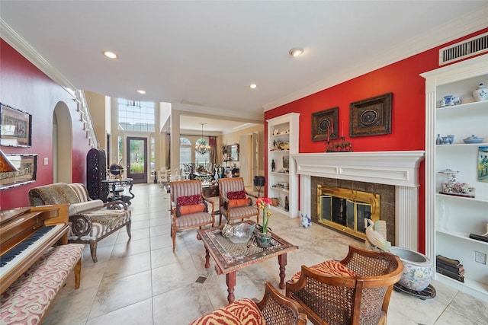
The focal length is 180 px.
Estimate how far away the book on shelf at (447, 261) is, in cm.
196.6
